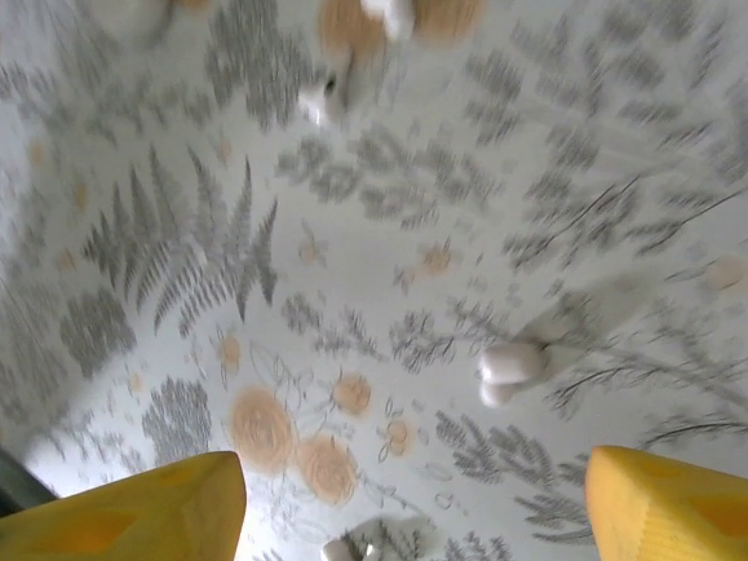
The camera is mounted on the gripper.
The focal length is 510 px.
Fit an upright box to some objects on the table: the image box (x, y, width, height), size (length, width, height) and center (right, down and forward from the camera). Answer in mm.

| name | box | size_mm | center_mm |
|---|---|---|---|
| small white object | [298, 74, 50, 54] | [28, 15, 15] | [-23, -74, 217] |

